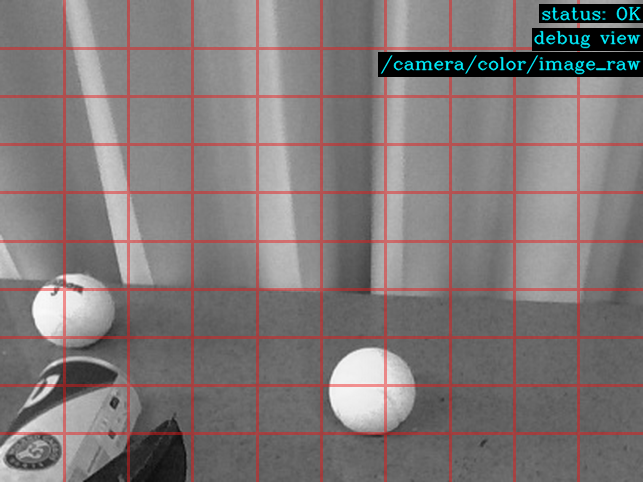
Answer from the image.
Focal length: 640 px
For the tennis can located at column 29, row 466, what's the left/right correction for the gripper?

left by 9 in

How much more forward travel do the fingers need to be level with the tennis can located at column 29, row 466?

8 in

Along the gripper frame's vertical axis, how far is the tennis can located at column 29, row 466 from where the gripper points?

down by 8 in

